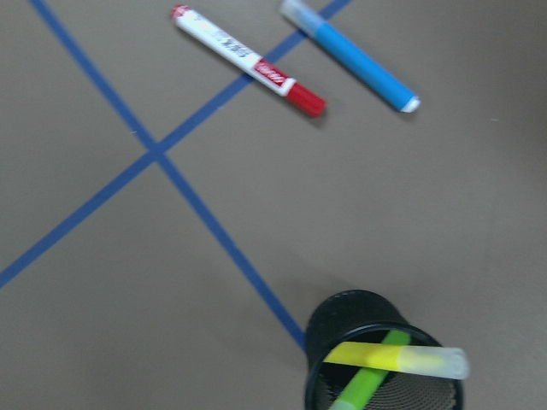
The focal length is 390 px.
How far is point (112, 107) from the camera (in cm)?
32.5
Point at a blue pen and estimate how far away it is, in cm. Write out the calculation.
Pixel: (405, 102)
Edges: (343, 63), (356, 47)
Size in pixels = sqrt((356 - 343)^2 + (63 - 47)^2) = 21 px
Real size: about 1.5 cm
Depth = focal length * real size / size in pixels = 390 * 1.5 / 21 = 27.9 cm
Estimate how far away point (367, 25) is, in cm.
31.7
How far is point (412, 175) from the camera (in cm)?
31.6
